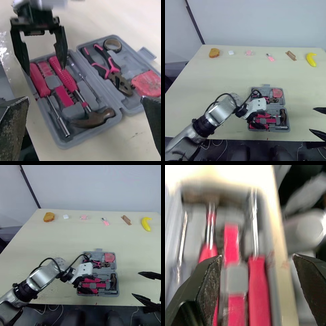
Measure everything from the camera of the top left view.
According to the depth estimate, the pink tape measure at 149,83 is twelve inches from the camera.
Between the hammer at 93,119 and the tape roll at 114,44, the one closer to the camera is the hammer.
